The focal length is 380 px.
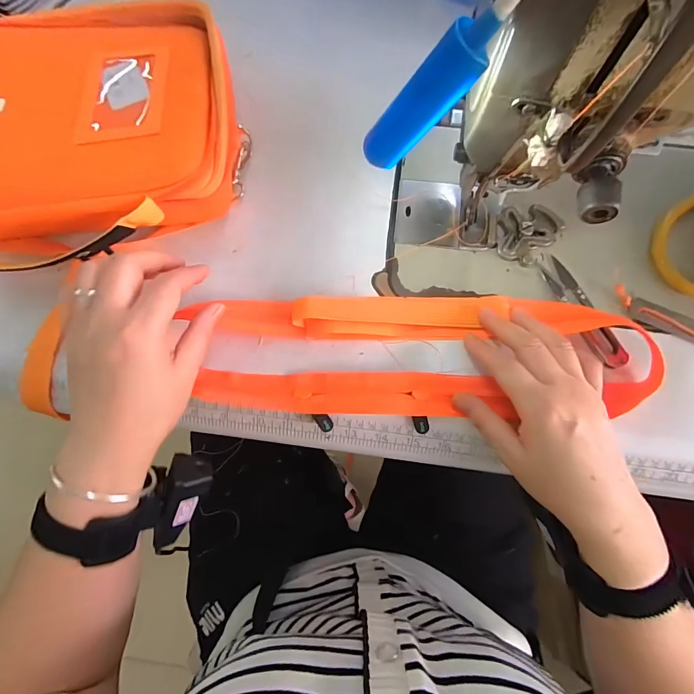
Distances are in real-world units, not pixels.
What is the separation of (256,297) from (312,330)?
0.195ft

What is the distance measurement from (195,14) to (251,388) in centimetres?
31.7

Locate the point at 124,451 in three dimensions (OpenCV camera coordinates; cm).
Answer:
(-13.7, 6.4, 23.1)

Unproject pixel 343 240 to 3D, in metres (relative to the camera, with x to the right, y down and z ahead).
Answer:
(-0.003, -0.094, 0.329)

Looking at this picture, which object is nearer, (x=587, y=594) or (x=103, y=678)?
(x=587, y=594)

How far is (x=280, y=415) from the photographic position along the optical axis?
30.4 centimetres

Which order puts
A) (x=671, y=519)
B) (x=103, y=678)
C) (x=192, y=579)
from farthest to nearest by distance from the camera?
1. (x=671, y=519)
2. (x=192, y=579)
3. (x=103, y=678)

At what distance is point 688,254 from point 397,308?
25.3 cm

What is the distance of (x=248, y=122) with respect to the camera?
1.190 feet

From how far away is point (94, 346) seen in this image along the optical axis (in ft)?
0.70

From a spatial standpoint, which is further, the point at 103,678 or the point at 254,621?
the point at 254,621

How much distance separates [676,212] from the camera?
1.062 ft

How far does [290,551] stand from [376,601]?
195mm

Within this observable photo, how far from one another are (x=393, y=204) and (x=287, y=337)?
15.2 centimetres

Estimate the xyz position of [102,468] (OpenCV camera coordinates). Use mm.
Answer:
(-150, 75, 231)

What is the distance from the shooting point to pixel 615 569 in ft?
0.76

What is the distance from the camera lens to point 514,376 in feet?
0.84

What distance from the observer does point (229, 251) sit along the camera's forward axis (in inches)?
12.82

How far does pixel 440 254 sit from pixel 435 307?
4.8 cm

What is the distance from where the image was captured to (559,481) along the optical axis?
237 mm

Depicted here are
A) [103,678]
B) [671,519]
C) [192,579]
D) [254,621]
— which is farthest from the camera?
[671,519]

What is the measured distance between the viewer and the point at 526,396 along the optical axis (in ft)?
0.81

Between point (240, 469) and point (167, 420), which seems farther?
point (240, 469)
